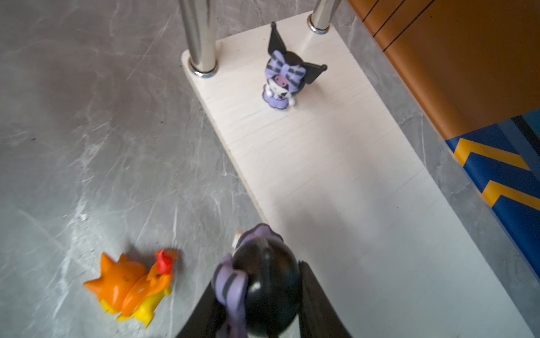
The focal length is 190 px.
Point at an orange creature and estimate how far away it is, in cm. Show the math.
Position in the image: (130, 292)
Endpoints: (101, 275), (170, 291)
Span in pixels = √((170 − 101)² + (291 − 275)²) = 71 px
Physical span ≈ 6.1 cm
Distance = focal length × physical span / span in pixels = 190 × 6.1 / 71 = 16.3 cm
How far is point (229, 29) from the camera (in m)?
0.294
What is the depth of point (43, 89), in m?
0.221
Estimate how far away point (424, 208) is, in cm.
21.3
